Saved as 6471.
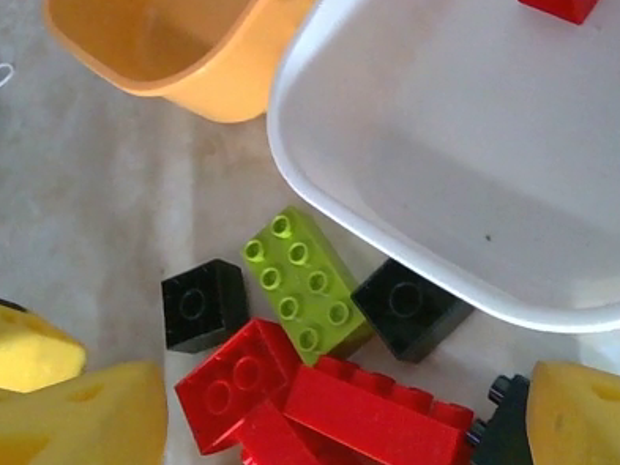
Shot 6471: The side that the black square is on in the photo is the right.
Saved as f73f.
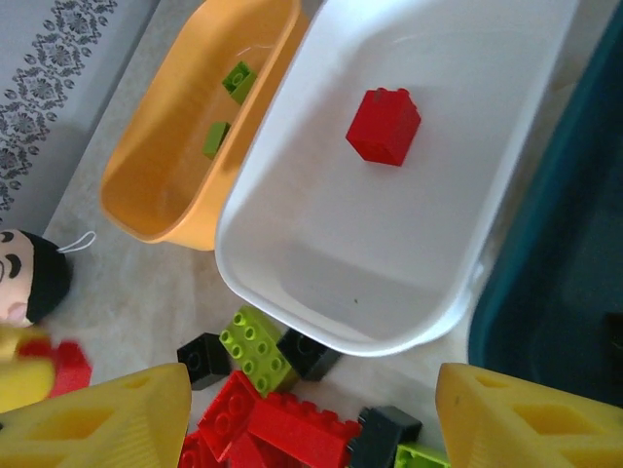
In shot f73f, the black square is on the left.
